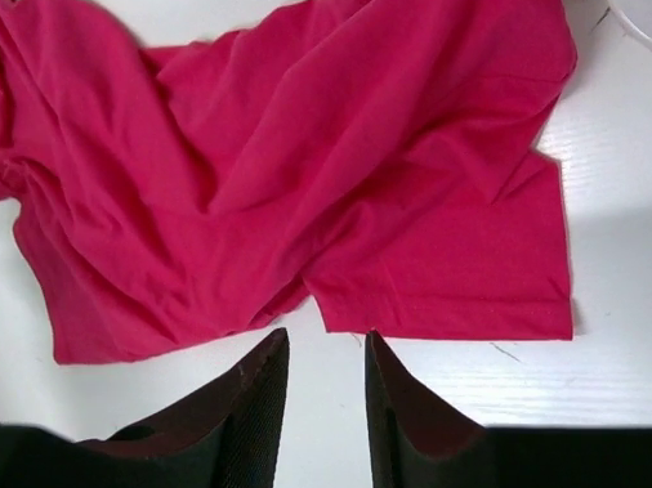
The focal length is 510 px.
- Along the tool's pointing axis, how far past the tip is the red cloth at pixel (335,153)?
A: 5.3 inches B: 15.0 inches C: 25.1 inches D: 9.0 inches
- A: 5.3 inches
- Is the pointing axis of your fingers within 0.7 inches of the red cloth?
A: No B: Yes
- A: No
